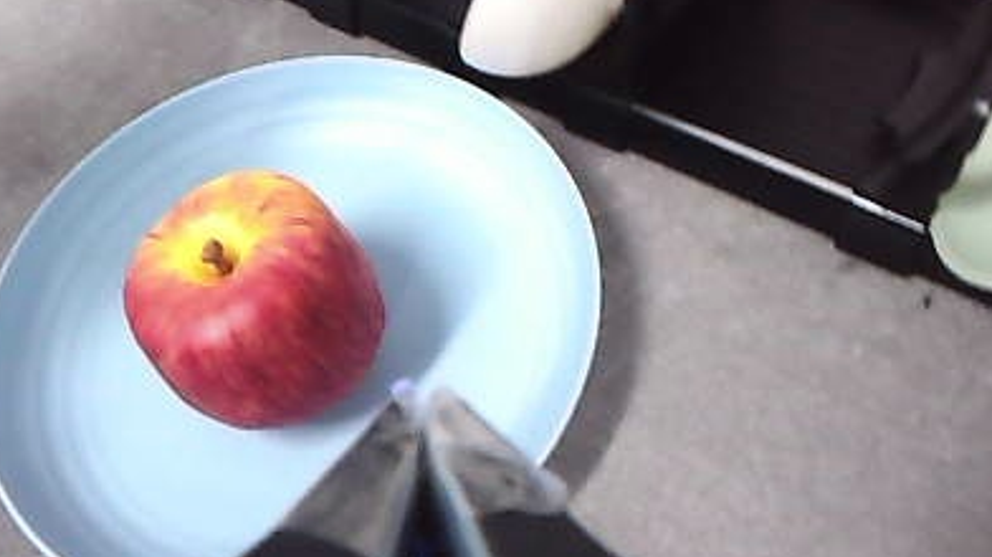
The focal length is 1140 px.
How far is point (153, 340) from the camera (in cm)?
31.3
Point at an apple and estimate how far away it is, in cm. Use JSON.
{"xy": [249, 289], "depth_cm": 30.3}
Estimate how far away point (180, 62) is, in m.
0.462
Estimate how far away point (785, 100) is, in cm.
39.4
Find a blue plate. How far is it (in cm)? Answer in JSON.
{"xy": [137, 492], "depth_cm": 34.8}
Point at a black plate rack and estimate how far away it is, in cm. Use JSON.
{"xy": [795, 62], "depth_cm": 40.2}
